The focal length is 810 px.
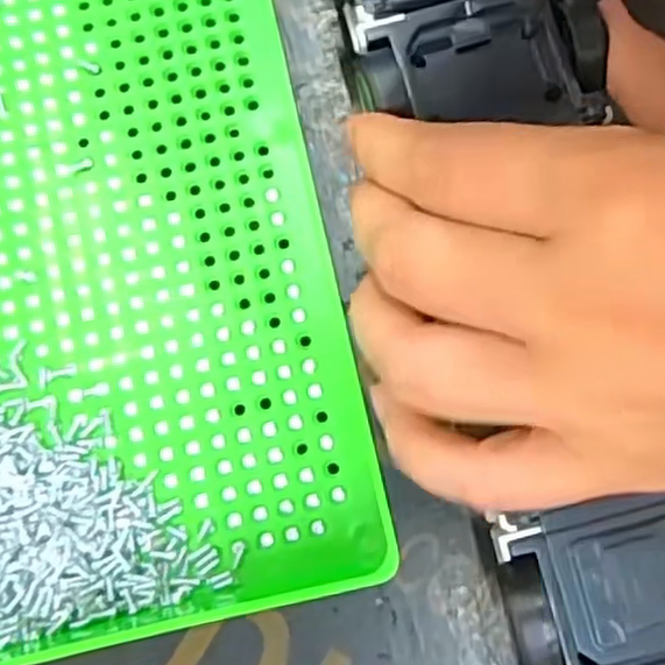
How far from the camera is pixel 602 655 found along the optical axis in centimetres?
17.5

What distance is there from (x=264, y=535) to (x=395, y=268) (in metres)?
0.089

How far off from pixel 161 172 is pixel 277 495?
96 mm

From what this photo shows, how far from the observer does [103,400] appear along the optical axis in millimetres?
225

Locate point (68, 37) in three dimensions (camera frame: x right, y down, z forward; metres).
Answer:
(-0.076, -0.086, 0.241)

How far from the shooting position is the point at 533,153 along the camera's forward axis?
14.7 centimetres

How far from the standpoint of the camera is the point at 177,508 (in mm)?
219

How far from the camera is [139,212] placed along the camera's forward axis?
0.232 meters

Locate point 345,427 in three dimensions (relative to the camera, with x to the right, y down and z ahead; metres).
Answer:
(0.004, 0.025, 0.219)

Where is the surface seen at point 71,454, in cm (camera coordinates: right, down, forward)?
(-6.7, 3.2, 22.1)

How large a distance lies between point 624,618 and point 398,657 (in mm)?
69

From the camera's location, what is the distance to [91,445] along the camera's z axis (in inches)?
8.76

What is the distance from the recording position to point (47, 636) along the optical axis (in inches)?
8.23

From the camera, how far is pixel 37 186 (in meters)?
0.235

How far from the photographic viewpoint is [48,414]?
0.225m

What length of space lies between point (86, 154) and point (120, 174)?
1.1cm

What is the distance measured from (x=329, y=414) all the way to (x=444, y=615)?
0.063 m

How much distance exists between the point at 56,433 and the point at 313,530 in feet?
0.239
